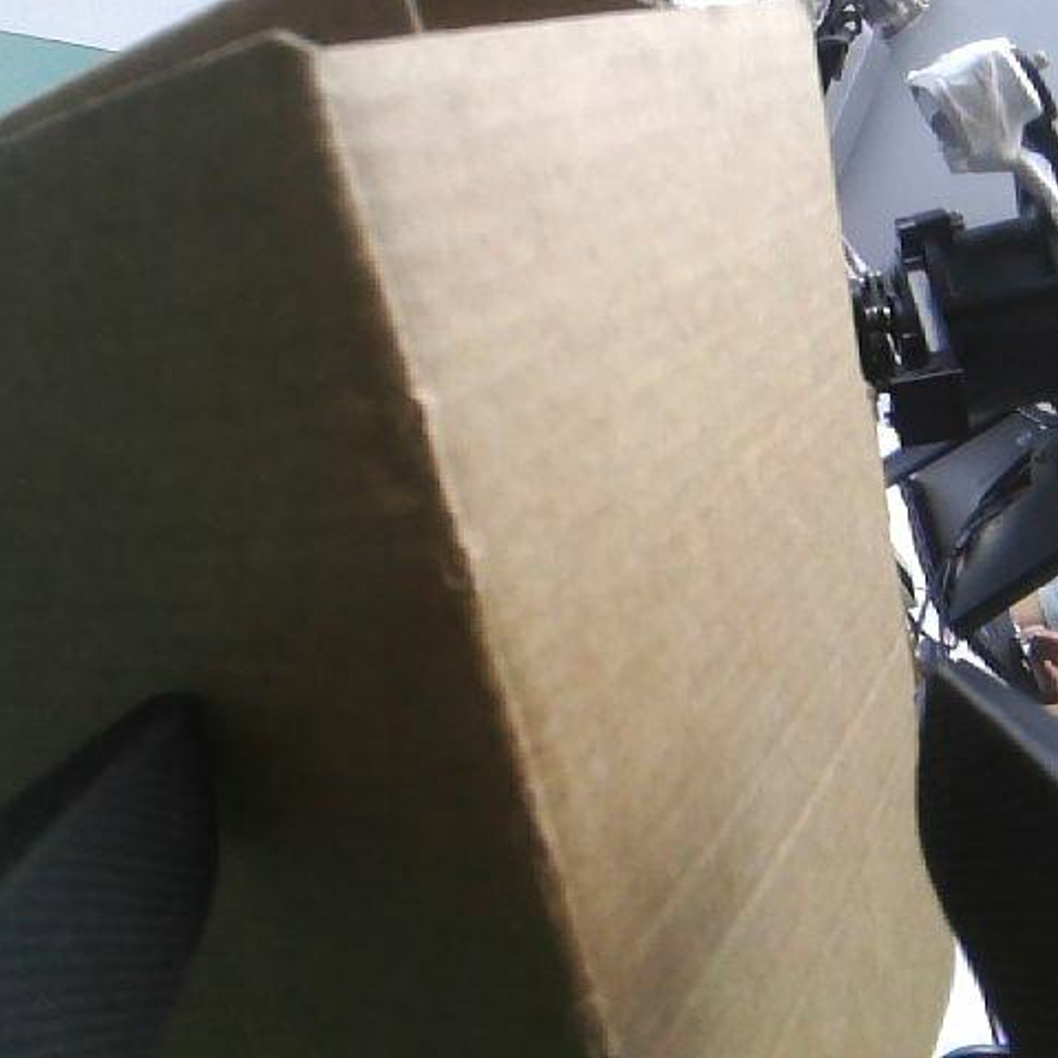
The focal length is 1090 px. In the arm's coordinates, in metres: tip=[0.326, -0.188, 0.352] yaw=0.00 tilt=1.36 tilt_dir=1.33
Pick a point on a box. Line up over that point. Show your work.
Box: pixel (392, 396)
Spot straight below the gripper: (566, 760)
Error right in the picture ≈ -0.045 m
Error up in the picture ≈ 0.001 m
Picture right, in the arm's axes = (cos(yaw), sin(yaw)) = (cos(0.00), sin(0.00)) = (1.000, 0.000)
Picture up, in the arm's axes = (-sin(yaw), cos(yaw)) = (0.000, 1.000)
Move = error right × picture right + error up × picture up = -0.045 × (1.000, 0.000) + 0.001 × (0.000, 1.000) = (-0.045, 0.001) m
Target = tip + move = (0.326, -0.188) + (-0.045, 0.001) = (0.281, -0.187) m
Distance to move = √((-0.045)² + 0.001²) = 0.045 m
Already lined up (within 0.02 m)? 0.045 ≥ 0.02, so no
